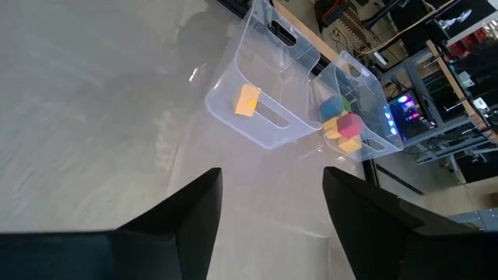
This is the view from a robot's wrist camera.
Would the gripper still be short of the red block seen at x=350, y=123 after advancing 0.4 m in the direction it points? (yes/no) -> No.
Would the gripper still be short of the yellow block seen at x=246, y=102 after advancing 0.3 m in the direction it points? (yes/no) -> No.
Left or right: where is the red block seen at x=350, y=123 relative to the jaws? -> Right.
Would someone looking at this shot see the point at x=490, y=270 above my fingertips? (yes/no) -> No.
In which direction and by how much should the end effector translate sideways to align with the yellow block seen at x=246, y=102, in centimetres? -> Left by 1.2 cm.
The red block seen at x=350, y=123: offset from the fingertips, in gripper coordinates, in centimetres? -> Right by 16.3 cm, down by 6.6 cm, forward by 31.3 cm.
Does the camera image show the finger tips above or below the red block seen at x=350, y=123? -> Below.
